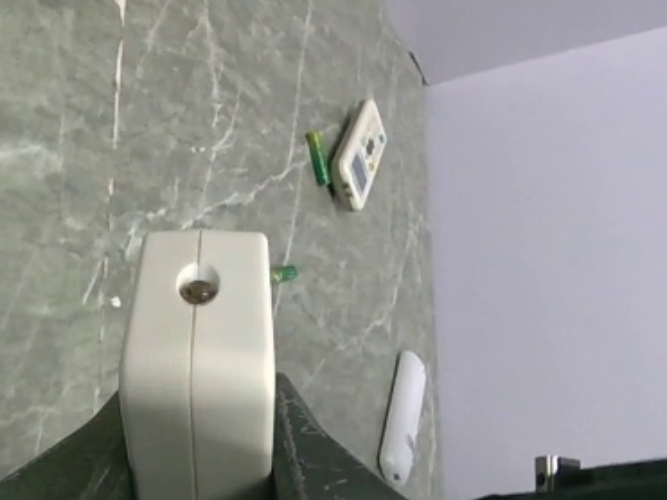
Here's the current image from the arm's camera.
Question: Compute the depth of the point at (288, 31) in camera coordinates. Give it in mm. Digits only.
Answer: 573

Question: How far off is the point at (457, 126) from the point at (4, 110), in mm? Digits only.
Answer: 779

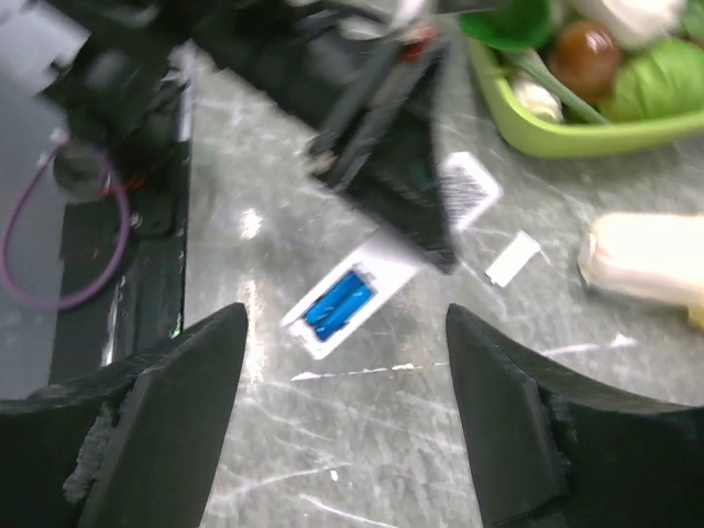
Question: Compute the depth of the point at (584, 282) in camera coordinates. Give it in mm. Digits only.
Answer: 431

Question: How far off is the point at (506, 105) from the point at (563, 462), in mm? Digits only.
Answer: 416

